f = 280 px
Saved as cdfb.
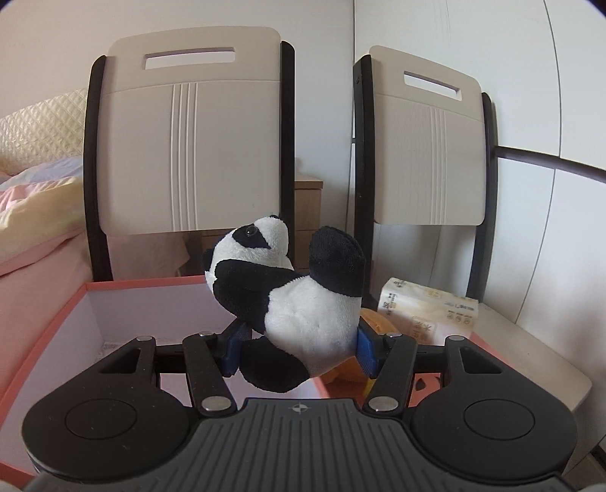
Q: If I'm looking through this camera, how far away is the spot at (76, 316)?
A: 296 millimetres
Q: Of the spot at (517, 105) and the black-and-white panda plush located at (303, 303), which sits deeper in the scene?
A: the spot at (517, 105)
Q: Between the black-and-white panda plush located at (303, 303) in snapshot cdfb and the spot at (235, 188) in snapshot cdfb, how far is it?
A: 308 millimetres
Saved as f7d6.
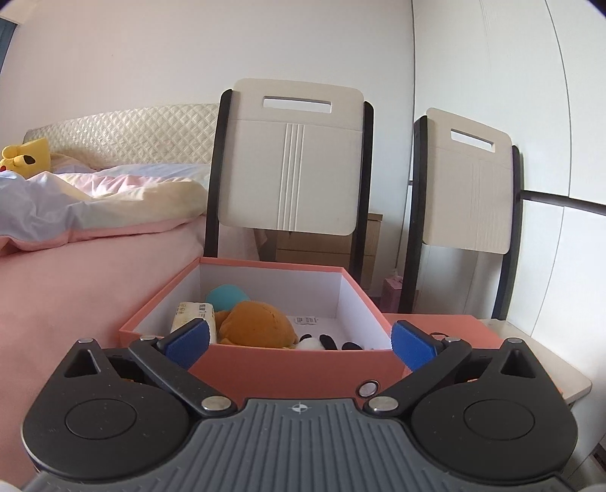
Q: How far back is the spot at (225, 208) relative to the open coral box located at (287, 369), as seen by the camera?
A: 311 millimetres
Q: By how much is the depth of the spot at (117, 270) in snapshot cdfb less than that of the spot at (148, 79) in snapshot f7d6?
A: 756 millimetres
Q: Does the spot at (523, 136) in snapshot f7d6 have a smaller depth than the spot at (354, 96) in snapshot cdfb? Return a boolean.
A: false
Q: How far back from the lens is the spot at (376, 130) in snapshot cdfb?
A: 416 millimetres
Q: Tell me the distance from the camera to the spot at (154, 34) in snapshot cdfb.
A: 300 millimetres
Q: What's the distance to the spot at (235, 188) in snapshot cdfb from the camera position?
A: 393 millimetres
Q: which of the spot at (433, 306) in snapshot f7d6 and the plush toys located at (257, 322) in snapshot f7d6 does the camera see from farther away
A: the spot at (433, 306) in snapshot f7d6
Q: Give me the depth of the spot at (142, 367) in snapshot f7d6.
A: 72 millimetres
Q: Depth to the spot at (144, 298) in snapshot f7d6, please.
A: 313 millimetres
